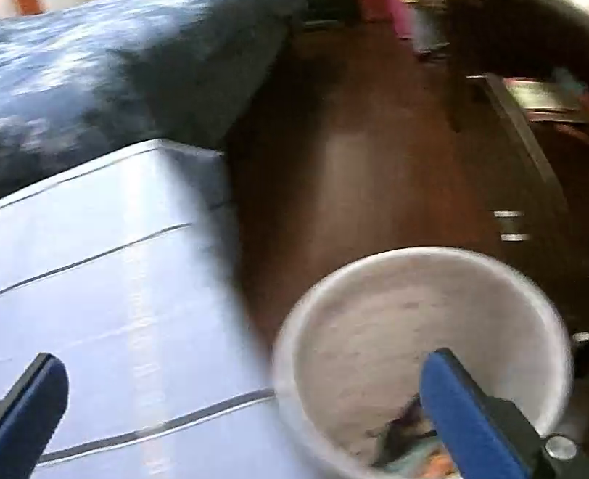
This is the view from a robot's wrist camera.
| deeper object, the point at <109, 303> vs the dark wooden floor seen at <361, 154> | the dark wooden floor seen at <361, 154> |
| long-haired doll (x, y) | long-haired doll not visible |
